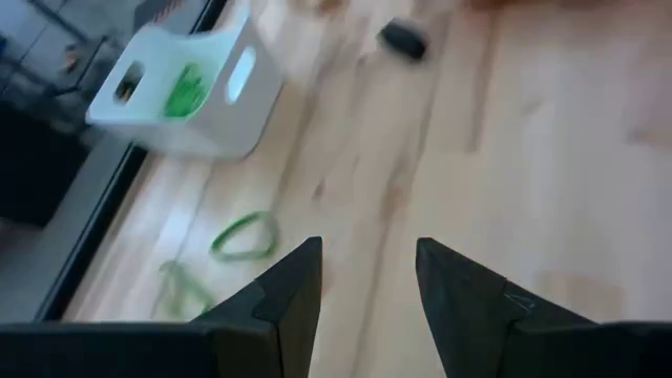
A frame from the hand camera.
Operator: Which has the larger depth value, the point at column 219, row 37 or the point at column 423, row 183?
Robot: the point at column 219, row 37
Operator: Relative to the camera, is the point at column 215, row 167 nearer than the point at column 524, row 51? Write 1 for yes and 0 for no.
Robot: 0
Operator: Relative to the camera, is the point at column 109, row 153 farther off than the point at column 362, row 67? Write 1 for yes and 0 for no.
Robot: 1
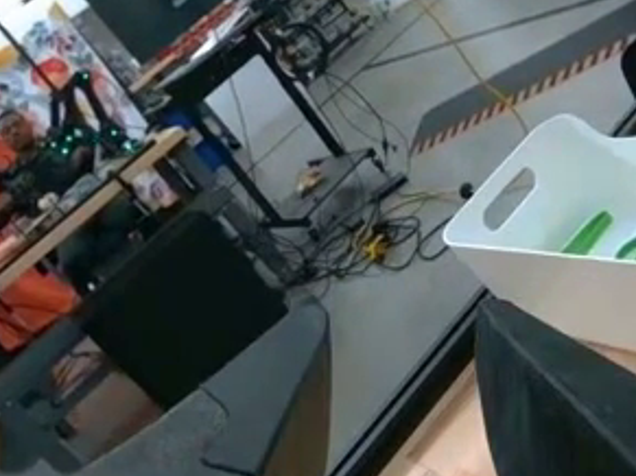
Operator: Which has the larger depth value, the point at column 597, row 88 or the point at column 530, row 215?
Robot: the point at column 597, row 88
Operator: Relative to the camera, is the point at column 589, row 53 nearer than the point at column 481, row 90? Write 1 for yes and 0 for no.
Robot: 1
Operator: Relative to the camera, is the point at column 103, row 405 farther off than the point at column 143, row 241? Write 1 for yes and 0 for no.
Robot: 1
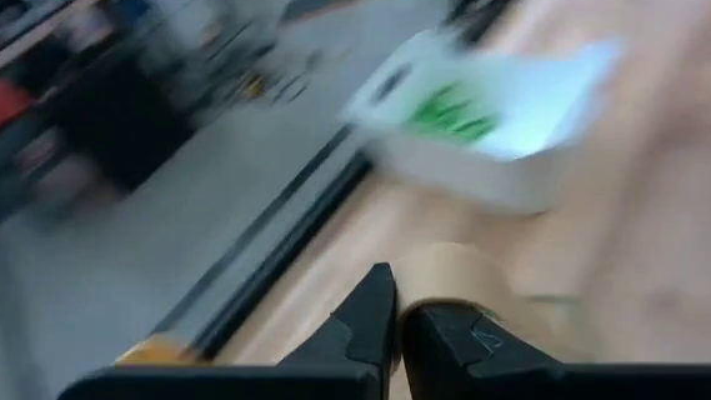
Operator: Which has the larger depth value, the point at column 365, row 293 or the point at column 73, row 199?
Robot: the point at column 73, row 199
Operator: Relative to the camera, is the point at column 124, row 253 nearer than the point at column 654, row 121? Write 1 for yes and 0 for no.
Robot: 0
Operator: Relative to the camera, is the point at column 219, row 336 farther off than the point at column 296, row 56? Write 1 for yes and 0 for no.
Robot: 0
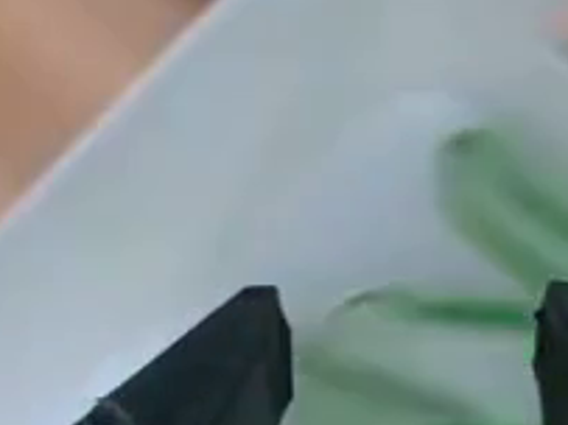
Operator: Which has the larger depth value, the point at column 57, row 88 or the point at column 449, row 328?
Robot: the point at column 57, row 88
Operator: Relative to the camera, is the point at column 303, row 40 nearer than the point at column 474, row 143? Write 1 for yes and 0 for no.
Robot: 1
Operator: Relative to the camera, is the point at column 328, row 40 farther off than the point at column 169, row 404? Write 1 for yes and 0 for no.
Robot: 1
